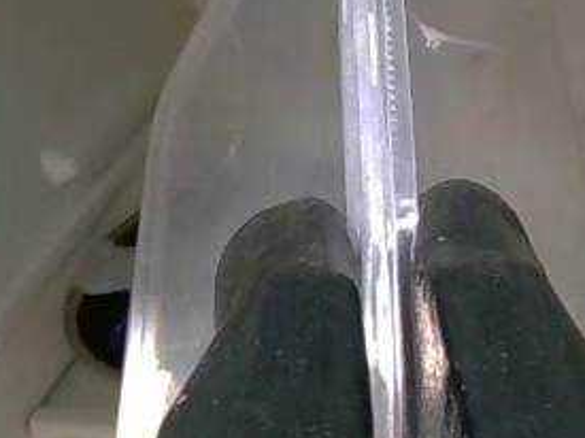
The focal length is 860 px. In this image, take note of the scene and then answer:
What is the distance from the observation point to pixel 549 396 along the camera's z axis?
0.061 m

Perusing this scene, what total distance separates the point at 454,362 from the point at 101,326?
12.50 inches

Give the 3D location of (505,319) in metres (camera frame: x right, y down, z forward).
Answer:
(0.017, 0.008, 0.068)

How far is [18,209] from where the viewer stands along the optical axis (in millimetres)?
359

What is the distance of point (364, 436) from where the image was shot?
62 mm

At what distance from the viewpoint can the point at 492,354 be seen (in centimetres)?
6.5

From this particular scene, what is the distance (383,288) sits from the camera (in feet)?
0.273

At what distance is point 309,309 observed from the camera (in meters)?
0.070

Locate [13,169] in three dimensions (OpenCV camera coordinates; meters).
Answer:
(-0.116, -0.021, 0.357)

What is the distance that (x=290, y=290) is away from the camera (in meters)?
0.073

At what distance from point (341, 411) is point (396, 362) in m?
0.016

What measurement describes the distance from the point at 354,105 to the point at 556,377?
46mm

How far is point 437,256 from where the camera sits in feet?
0.257

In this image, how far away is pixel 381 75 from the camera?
101 millimetres

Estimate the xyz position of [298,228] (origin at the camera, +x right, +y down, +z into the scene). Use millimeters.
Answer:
(1, 1, 86)
